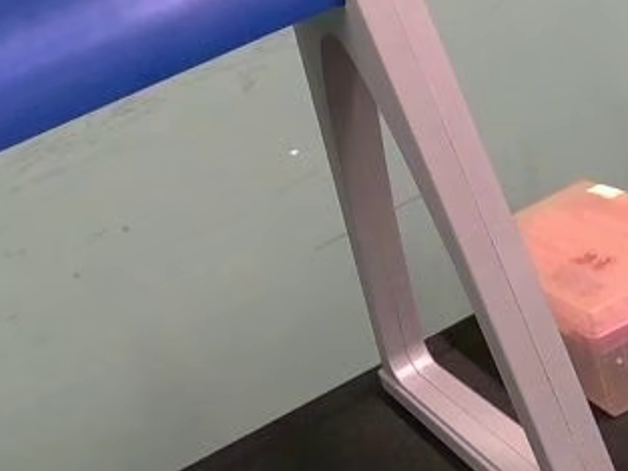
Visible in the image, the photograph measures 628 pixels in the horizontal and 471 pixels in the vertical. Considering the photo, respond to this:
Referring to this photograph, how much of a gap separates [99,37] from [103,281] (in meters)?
0.433

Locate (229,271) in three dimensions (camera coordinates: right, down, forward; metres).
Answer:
(-0.072, 0.031, 0.672)

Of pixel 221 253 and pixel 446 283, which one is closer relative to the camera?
pixel 221 253

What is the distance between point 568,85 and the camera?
0.746 m

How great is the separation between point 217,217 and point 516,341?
17.24 inches

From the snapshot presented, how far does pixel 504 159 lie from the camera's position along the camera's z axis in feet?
2.415

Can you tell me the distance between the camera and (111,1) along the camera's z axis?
23.1 cm

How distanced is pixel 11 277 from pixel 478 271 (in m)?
0.469

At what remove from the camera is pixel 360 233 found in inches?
13.23

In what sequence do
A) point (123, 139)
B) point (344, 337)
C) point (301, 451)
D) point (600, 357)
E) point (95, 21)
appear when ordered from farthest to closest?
point (344, 337)
point (123, 139)
point (301, 451)
point (600, 357)
point (95, 21)

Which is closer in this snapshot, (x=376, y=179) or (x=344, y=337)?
(x=376, y=179)

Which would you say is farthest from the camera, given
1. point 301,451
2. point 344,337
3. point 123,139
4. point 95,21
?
point 344,337

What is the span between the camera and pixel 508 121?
730mm

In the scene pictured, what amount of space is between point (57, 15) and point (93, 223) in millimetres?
411

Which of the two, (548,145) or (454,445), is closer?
(454,445)

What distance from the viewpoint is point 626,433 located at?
1.013 ft

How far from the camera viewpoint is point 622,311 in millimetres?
294

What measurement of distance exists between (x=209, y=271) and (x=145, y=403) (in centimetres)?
13.1

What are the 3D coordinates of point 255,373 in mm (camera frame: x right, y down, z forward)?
(-52, 124, 705)

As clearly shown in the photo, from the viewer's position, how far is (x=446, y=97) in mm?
242

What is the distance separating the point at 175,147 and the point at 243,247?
0.103 meters

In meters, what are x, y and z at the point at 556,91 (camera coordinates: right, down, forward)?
(0.218, -0.130, 0.743)

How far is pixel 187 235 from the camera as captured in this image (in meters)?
0.651
